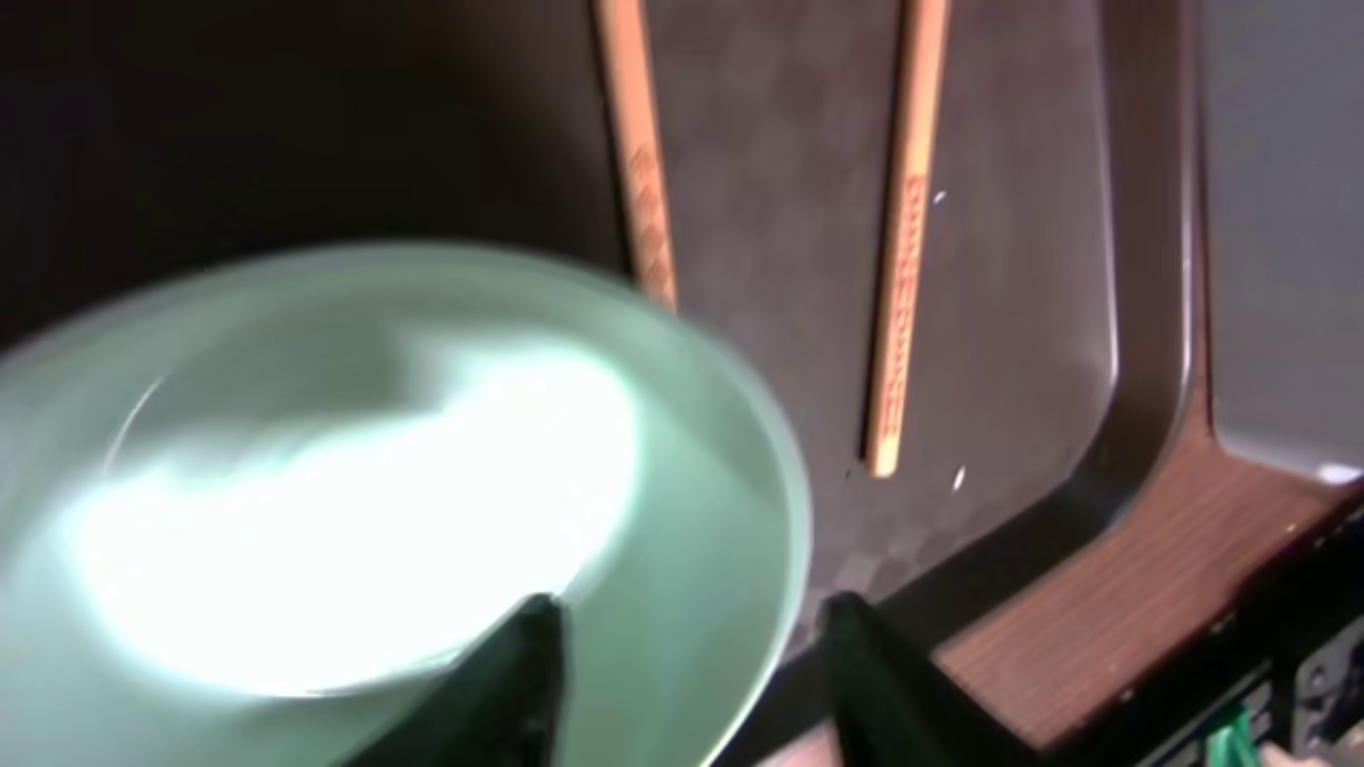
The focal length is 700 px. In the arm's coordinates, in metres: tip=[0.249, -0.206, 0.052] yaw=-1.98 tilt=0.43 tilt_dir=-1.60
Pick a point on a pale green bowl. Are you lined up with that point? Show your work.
Pale green bowl: at (173, 369)
Spot straight below the gripper: (591, 492)
Gap right in the image ≈ -0.063 m
Gap up in the image ≈ 0.032 m
Image right, in the arm's axes = (cos(yaw), sin(yaw)) = (cos(-1.98), sin(-1.98)) = (-0.398, -0.917)
Image up, in the arm's axes = (-sin(yaw), cos(yaw)) = (0.917, -0.398)
Move = gap right · image right + gap up · image up = -0.063 · (-0.398, -0.917) + 0.032 · (0.917, -0.398) = (0.054, 0.045) m
New position = tip + move = (0.249, -0.206) + (0.054, 0.045) = (0.303, -0.161) m
Distance to move = √(0.054² + 0.045²) = 0.070 m
Lined up (within 0.02 m)? 0.070 ≥ 0.02, so no
